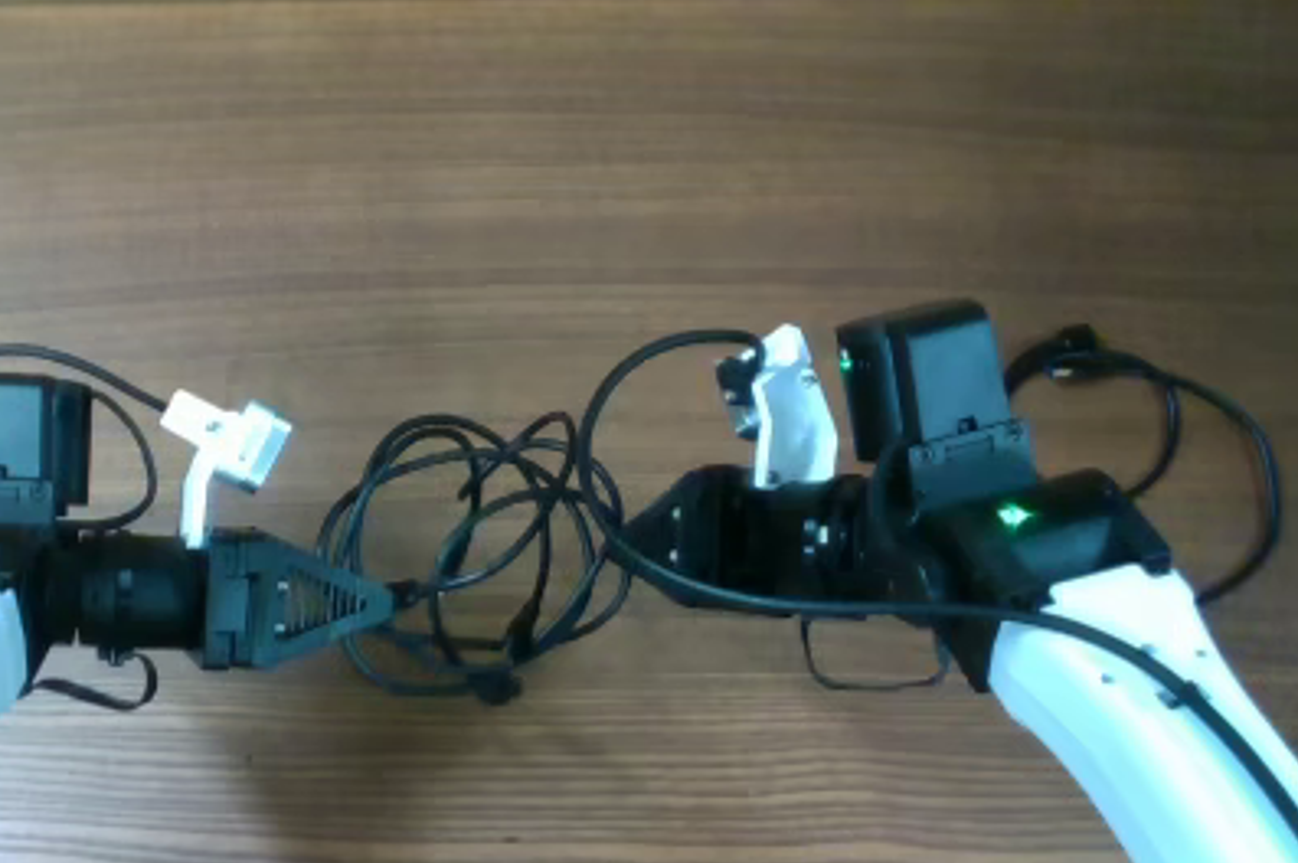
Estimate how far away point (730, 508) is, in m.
0.687
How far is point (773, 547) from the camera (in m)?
0.687
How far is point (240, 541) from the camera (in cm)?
69.4
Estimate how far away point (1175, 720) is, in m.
0.488
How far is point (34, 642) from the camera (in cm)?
63.0
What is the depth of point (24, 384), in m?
0.673
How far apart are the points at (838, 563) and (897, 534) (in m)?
0.064
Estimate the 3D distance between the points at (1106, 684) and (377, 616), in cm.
36.1
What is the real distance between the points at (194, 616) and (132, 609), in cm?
2.9
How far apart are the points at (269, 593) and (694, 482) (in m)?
0.213
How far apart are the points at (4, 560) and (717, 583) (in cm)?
31.2
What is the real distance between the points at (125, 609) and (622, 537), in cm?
25.6
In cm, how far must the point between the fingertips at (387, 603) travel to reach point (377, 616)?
1.0
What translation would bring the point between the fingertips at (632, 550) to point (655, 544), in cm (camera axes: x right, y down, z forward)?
1.3, -0.4, 0.4
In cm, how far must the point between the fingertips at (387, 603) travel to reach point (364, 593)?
1.6
